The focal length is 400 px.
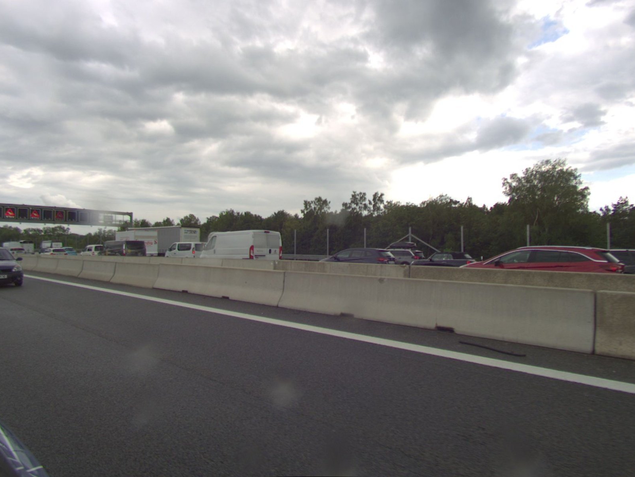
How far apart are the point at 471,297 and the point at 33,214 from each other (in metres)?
81.2

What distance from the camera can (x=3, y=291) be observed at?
12111 mm

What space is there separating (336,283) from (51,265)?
1878 cm

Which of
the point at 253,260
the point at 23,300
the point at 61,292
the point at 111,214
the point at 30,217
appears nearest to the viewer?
the point at 23,300

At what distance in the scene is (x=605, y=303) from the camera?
518cm

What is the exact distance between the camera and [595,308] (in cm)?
523

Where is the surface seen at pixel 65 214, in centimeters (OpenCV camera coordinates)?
(-4597, -424, 7214)

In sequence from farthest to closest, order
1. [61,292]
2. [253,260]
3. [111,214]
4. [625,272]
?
[111,214] → [253,260] → [61,292] → [625,272]

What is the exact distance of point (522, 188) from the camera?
58.5 meters

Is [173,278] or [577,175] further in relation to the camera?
[577,175]

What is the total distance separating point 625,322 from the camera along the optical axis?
16.6 ft

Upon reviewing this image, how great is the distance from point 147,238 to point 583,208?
53.2m

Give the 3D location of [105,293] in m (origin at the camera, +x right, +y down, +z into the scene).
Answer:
(-6.12, 1.55, 11.43)

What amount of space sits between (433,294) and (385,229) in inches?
2626

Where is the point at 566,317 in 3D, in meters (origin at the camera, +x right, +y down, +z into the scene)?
(3.42, 1.05, 5.46)

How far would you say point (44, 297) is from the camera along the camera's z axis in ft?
35.3

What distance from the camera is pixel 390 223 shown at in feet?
231

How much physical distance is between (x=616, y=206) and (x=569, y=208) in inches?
1250

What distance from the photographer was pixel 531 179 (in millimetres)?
58578

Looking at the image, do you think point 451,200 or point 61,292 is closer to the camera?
point 61,292

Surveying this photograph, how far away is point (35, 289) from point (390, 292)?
1144 cm

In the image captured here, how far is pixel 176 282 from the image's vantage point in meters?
12.1

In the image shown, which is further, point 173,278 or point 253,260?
point 253,260
